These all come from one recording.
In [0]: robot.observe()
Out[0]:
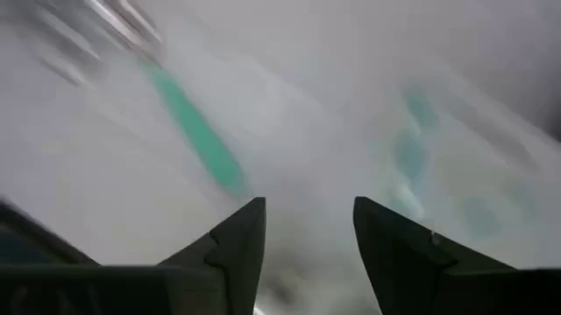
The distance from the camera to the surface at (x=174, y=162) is 22.6 cm.
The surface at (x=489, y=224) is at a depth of 21.0 cm.
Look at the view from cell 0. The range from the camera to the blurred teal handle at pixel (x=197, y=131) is 22.6 cm.
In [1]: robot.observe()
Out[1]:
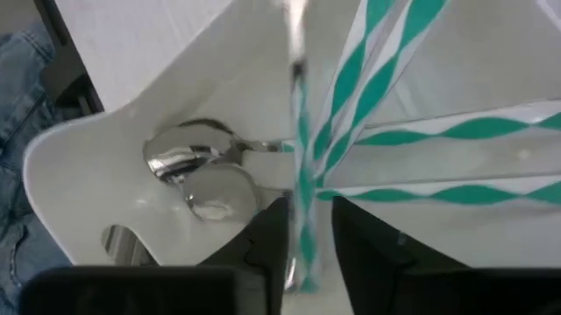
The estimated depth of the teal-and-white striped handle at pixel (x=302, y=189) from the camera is 13.9 cm.
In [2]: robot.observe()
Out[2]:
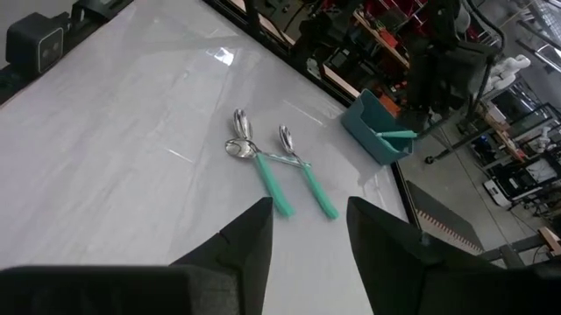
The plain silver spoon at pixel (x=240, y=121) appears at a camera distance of 44.9 cm.
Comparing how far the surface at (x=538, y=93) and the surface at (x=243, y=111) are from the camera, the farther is the surface at (x=538, y=93).
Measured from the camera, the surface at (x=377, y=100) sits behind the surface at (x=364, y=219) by 68.4 cm.
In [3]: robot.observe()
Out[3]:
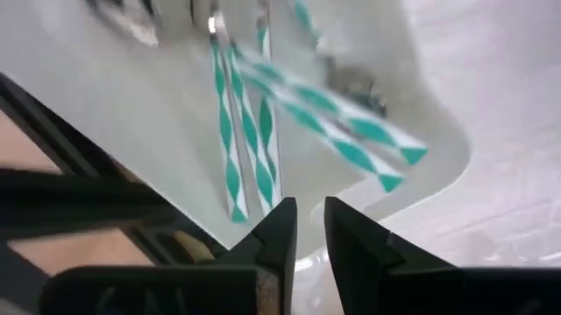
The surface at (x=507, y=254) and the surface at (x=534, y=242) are 3.4 cm apart.
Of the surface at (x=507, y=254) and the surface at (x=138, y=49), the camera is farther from the surface at (x=507, y=254).
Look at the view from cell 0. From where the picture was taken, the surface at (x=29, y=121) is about 23.4 cm away.
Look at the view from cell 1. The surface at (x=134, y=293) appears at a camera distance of 3.5 cm.
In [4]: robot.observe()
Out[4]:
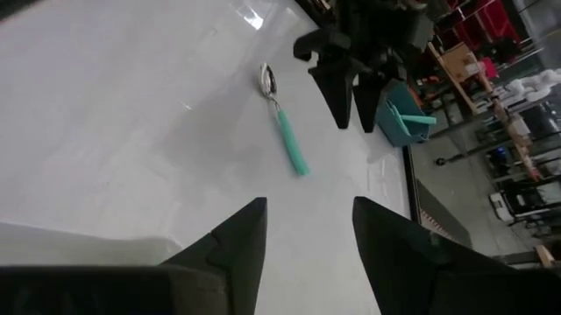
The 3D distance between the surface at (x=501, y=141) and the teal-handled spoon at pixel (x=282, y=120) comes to 406.0 cm.
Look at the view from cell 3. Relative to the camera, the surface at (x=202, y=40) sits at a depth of 14.7 cm.
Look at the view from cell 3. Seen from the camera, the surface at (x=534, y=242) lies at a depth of 33.7 cm.
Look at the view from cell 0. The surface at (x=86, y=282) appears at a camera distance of 3.5 cm.
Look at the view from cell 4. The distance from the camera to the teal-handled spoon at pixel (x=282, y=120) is 44.3 cm.
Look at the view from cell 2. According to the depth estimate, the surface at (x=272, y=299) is 32.6 cm from the camera.
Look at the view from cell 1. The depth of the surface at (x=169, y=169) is 15.7 cm.
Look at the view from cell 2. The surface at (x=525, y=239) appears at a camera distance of 226.7 cm.
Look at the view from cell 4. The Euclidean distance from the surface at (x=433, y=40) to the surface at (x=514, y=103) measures 117.1 cm.
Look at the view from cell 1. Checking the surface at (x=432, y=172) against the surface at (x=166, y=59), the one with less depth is the surface at (x=432, y=172).
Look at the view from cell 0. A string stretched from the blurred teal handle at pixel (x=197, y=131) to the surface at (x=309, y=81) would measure 9.8 cm.
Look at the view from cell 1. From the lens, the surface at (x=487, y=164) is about 13.9 cm away.
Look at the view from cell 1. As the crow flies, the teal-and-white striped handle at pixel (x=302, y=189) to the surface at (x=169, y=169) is 7.5 cm.
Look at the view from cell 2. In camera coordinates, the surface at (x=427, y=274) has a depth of 5.7 cm.
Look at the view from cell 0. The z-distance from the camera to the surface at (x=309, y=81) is 22.4 cm.
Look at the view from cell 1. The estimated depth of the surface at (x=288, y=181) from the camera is 15.4 cm.
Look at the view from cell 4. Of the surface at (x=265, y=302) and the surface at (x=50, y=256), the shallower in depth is the surface at (x=50, y=256).
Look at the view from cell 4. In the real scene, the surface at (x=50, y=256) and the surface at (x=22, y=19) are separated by 20.8 cm, point to point.
